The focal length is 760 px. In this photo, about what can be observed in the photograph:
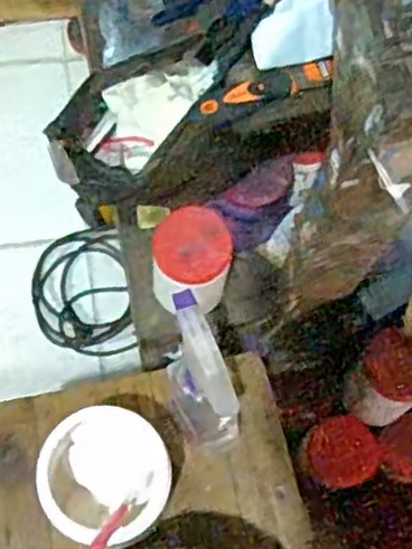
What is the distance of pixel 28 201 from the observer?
1.439m

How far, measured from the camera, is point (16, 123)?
57.09 inches

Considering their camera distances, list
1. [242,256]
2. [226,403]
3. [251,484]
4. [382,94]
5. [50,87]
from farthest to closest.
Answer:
[50,87] → [242,256] → [251,484] → [382,94] → [226,403]

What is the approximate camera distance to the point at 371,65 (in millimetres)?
611

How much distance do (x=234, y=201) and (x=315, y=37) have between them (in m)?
0.349

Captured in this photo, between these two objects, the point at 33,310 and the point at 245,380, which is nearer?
the point at 245,380

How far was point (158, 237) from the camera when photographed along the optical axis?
987mm

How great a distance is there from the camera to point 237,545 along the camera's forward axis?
2.253ft

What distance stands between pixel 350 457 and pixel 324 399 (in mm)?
94

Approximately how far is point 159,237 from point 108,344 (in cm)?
39.0

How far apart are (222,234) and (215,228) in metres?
0.012

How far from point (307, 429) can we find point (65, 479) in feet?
1.772

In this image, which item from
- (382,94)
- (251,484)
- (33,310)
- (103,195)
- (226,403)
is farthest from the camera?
(33,310)

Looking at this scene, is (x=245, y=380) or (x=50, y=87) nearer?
(x=245, y=380)

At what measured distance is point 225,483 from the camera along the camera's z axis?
27.58 inches

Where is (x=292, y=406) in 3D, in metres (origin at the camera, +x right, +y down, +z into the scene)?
(0.129, 0.197, 1.134)

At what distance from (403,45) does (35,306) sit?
0.898 metres

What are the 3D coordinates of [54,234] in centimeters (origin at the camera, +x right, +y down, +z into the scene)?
(-29.2, -7.7, 144.7)

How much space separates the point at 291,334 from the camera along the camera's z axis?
44.35 inches

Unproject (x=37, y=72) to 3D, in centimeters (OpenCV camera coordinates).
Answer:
(-34.1, -41.0, 152.4)

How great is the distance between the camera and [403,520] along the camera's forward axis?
1112 millimetres

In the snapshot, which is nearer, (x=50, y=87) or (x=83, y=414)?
(x=83, y=414)

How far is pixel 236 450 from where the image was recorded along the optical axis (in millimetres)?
711
